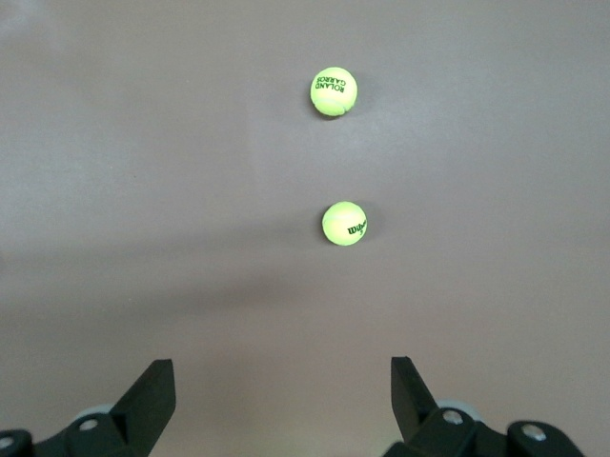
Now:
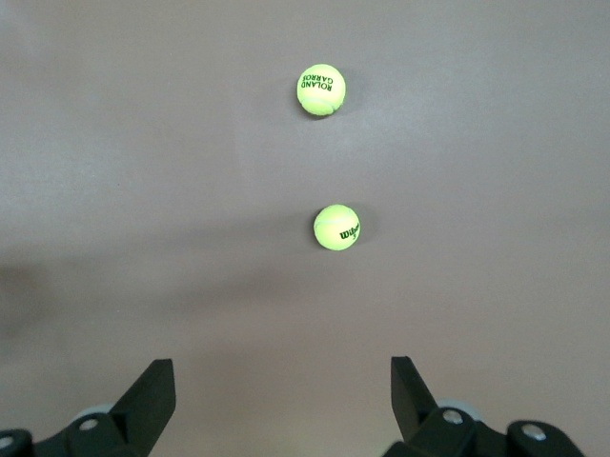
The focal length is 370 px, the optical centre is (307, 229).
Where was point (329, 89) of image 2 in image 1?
[341, 90]
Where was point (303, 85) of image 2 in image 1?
[317, 86]
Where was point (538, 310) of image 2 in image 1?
[536, 310]
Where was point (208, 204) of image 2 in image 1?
[221, 198]
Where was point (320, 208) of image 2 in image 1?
[329, 205]
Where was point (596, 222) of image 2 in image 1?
[592, 226]
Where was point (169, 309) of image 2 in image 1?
[179, 299]
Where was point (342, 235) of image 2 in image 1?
[350, 230]
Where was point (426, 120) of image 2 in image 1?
[432, 123]
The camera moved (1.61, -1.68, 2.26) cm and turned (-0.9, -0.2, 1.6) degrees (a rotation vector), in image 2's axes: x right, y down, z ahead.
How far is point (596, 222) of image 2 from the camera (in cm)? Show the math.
Same point in image 1: (592, 226)
Lens distortion: small
With the camera's turn undone = (592, 226) rotated by (0.9, 0.2, -1.6) degrees = (594, 212)
Parallax in y = 212 - 222 = -10 px
Pixels from centre = 212 - 229 = -17 px
Depth = (focal length × move down - pixels from centre × move ahead) / parallax = (370 × (-1.68) - (-17) × 2.26) / (-10) = (-621.6 - (-38.42)) / (-10) = -583.18 / (-10) = 58.3 cm
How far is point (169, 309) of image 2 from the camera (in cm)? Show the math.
Same point in image 1: (179, 299)
Lens distortion: small
With the camera's turn undone = (179, 299) rotated by (0.9, 0.2, -1.6) degrees = (183, 296)
Parallax in x = 183 - 169 = 14 px
Pixels from centre = 183 - 307 = -124 px
Depth = (focal length × move right - pixels from centre × move ahead) / parallax = (370 × 1.61 - (-124) × 2.26) / 14 = (595.7 - (-280.24)) / 14 = 875.94 / 14 = 62.6 cm
